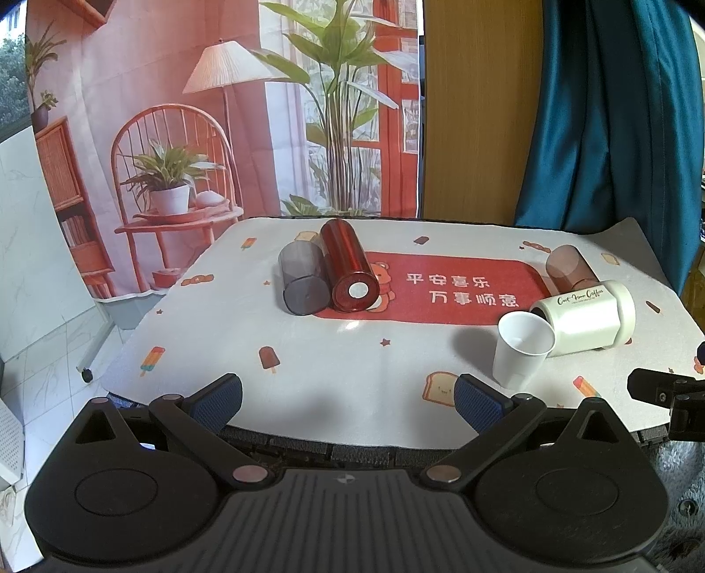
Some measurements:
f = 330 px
Jaw opening for the red cylinder at (353, 281)? Round it. Answer: It measures about 6 cm.
